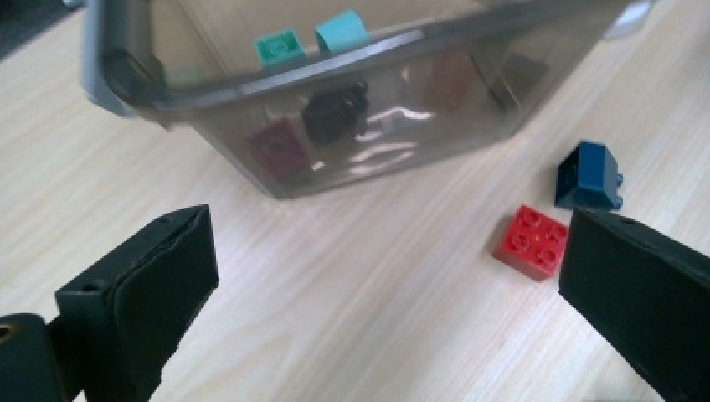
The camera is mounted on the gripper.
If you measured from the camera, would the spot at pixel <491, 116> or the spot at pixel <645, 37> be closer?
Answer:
the spot at pixel <491, 116>
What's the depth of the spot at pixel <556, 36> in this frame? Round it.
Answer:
~0.15 metres
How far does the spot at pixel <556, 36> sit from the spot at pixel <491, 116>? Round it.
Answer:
~0.06 metres
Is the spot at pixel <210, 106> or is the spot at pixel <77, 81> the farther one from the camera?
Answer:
the spot at pixel <77, 81>
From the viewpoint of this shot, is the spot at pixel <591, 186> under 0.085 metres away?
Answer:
no
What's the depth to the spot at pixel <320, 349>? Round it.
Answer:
~0.21 metres
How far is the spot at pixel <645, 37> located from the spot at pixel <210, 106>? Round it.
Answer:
~0.33 metres
